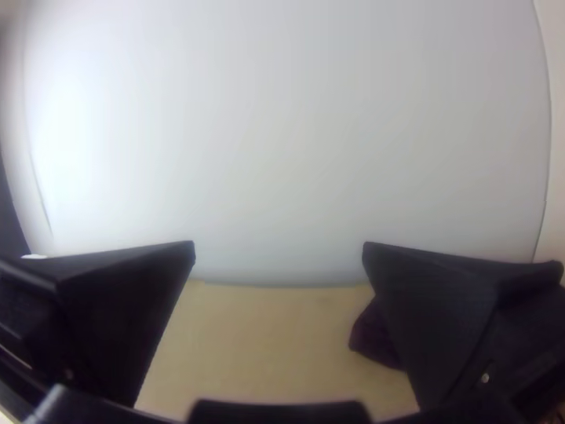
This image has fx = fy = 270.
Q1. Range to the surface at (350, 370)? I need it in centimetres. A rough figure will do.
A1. 33 centimetres

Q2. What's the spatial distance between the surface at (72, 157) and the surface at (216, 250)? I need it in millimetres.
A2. 603 millimetres

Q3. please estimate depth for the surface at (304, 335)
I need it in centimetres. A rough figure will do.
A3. 41 centimetres

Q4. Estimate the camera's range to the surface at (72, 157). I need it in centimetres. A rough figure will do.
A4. 70 centimetres

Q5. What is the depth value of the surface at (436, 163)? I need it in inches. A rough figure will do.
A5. 20 inches

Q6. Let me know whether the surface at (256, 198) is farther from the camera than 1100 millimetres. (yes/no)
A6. no

